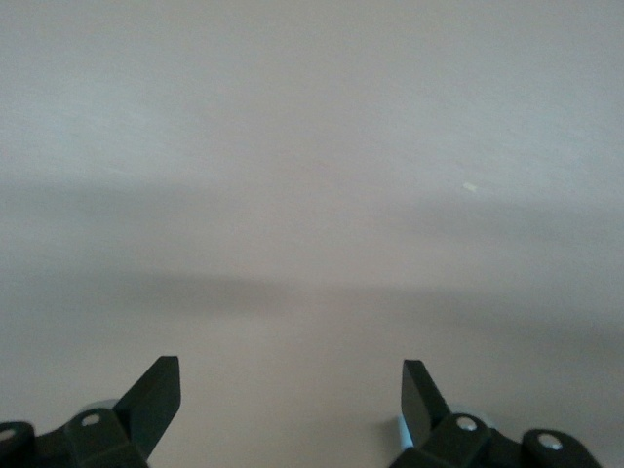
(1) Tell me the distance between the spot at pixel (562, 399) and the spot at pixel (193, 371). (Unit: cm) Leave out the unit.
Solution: 33.3
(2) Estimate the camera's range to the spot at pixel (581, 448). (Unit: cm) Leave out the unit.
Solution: 9.5
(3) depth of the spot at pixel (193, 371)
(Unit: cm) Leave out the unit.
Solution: 33.7
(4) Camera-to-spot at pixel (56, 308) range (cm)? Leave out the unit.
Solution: 32.7
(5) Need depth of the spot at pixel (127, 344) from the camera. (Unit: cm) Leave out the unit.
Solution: 33.3
